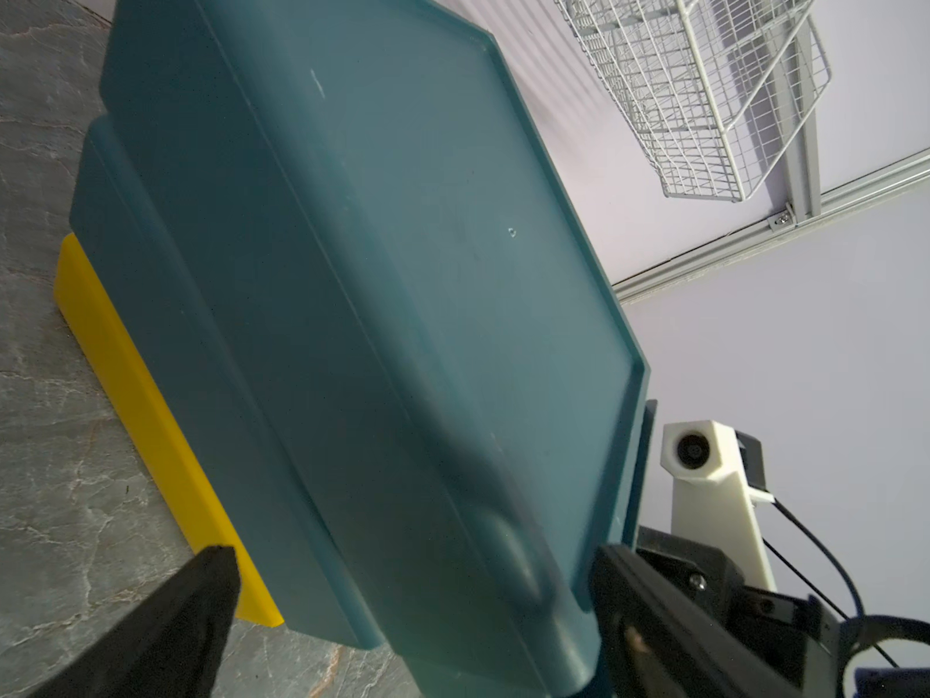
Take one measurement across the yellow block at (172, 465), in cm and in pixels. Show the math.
Real span ≈ 19.7 cm
Edge pixels: (59, 257), (258, 623)
Apparent span = √((258 - 59)² + (623 - 257)²) = 417 px
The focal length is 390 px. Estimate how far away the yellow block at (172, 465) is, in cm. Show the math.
Distance from the camera = focal length × real span / apparent span = 390 × 19.7 / 417 = 18.4 cm
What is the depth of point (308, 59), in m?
0.094
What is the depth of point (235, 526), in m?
0.180
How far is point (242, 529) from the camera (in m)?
0.177
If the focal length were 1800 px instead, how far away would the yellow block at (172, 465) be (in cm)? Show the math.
Distance from the camera = focal length × real span / apparent span = 1800 × 19.7 / 417 = 85.0 cm
